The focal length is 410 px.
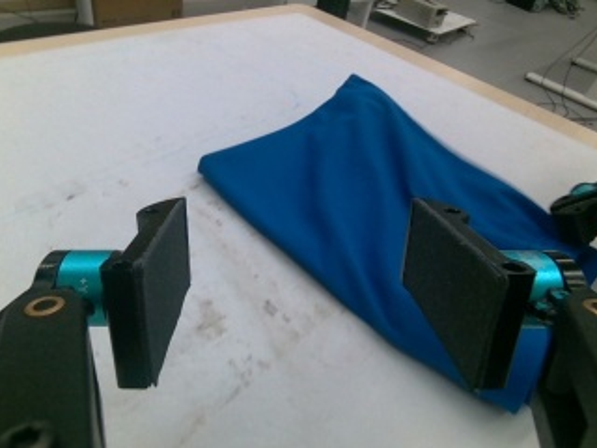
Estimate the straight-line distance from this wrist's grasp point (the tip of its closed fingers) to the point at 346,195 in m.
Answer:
0.172

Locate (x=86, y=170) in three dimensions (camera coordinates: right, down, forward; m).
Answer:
(-0.138, -0.035, 0.251)

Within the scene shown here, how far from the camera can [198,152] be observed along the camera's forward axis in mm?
289

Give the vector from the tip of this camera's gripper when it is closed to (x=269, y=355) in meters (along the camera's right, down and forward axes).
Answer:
(-0.013, 0.054, 0.072)

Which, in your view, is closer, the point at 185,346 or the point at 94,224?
the point at 185,346

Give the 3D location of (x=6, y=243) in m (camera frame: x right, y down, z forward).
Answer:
(-0.153, 0.010, 0.197)

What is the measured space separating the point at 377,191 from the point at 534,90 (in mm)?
2424

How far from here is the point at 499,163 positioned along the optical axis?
360 millimetres

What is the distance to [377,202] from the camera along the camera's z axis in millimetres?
279

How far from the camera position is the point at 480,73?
2.302 meters

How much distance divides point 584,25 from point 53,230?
4486 mm

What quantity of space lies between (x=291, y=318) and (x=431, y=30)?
2808 millimetres

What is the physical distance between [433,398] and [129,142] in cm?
24.6

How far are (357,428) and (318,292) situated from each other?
70 millimetres

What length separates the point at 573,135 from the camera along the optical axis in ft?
1.478

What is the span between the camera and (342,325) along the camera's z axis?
0.206 meters

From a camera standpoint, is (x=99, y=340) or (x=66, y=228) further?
(x=66, y=228)

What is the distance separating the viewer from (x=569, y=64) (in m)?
2.698

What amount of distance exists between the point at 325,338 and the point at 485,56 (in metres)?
2.800

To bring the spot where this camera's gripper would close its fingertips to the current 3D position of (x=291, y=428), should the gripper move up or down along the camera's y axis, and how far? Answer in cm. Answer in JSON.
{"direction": "down", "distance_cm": 7.7}

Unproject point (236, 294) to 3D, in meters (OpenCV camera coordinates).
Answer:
(-0.032, 0.036, 0.206)

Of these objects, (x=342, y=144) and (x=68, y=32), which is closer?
(x=342, y=144)

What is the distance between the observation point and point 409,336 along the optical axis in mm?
203

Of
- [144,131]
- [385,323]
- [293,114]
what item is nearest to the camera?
[385,323]

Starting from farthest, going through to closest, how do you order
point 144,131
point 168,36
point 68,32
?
point 68,32 → point 168,36 → point 144,131

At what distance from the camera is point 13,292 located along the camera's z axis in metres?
0.179

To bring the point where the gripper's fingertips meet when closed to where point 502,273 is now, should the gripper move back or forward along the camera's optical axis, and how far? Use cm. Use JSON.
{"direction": "back", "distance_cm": 3.8}
